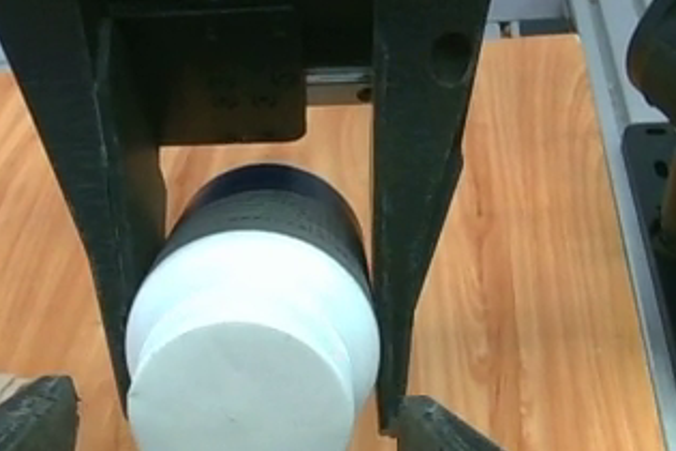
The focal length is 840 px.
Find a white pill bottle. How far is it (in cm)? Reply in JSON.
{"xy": [252, 336], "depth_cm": 13.5}
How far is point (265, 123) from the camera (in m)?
0.212
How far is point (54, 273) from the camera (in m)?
0.500
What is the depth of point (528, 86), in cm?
55.0
